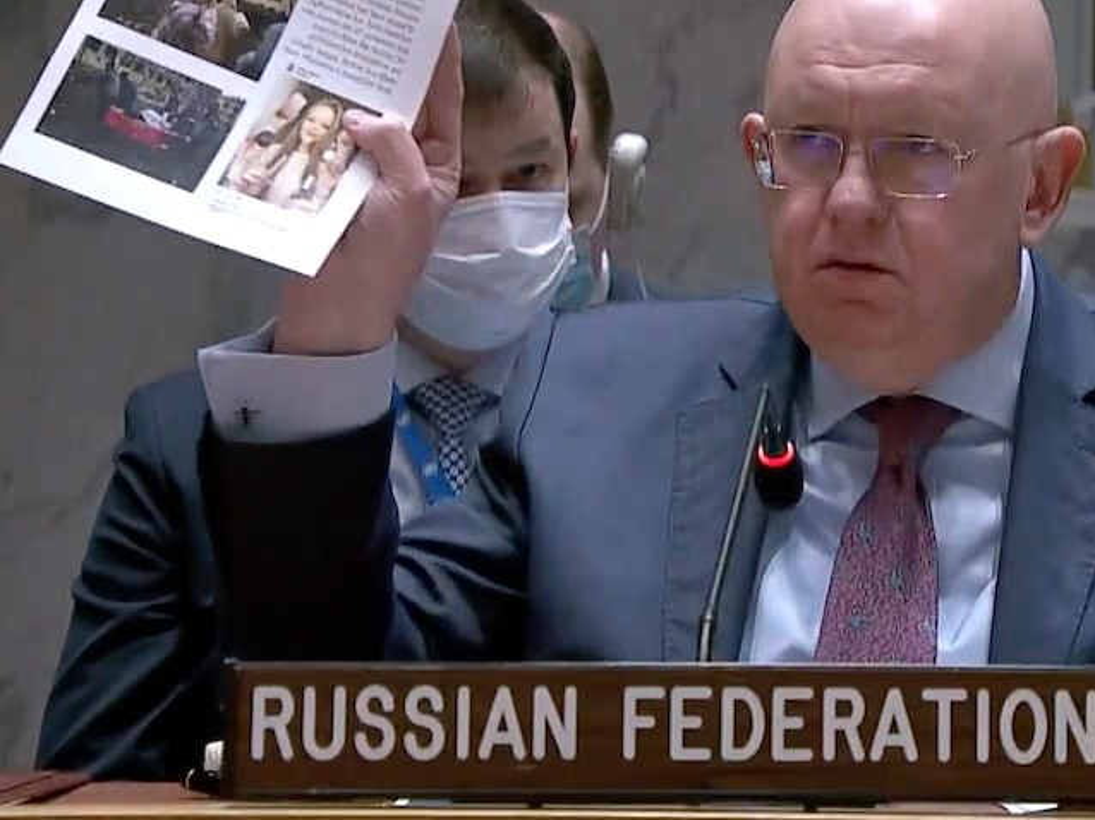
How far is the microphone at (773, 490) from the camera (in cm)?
521.6
